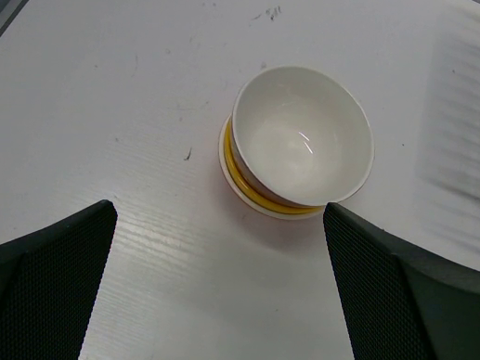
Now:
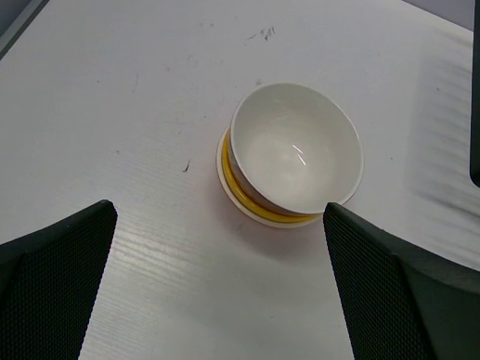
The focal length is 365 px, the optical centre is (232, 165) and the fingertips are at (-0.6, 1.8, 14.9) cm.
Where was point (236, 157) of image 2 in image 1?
[238, 146]
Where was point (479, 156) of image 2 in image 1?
out of view
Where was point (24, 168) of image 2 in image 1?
[22, 159]
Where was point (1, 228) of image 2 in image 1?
[1, 221]
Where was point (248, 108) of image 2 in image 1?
[251, 94]
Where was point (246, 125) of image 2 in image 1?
[249, 112]
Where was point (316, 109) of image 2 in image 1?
[323, 94]
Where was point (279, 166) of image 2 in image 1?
[284, 154]
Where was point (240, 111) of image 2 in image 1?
[242, 98]
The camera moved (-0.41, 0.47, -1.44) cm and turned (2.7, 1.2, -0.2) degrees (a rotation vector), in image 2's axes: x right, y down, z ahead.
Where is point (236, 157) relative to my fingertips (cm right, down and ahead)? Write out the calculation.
Same point in image 1: (238, 146)
Lens distortion: small
Without the rotation = (238, 146) rotated by (-2.7, -1.2, 0.2) degrees = (230, 163)
Disparity in x = 230 − 236 = -6 px, too small to triangulate
Estimated depth ≈ 26.8 cm
Right of the camera = (x − centre x) × depth ÷ focal length = (236 − 232) × 26.8 ÷ 365 = 0.3 cm
Down from the camera = (y − centre y) × depth ÷ focal length = (157 − 165) × 26.8 ÷ 365 = -0.6 cm
Offset = (right, down, depth) − fingertips = (0.3, -0.6, 26.8) − (-0.6, 1.8, 14.9) = (0.9, -2.4, 11.9) cm
If I closed now, would that point be between the fingertips? no
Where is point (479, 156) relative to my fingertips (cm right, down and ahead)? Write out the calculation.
Same point in image 1: out of view, so can't triangulate
Estimated depth ≈ 29.2 cm
Right of the camera ≈ 20.1 cm
Down from the camera ≈ -0.8 cm
Offset = (right, down, depth) − fingertips = (20.1, -0.8, 29.2) − (-0.6, 1.8, 14.9) = (20.7, -2.6, 14.3) cm
If I closed now, would that point be between the fingertips? no
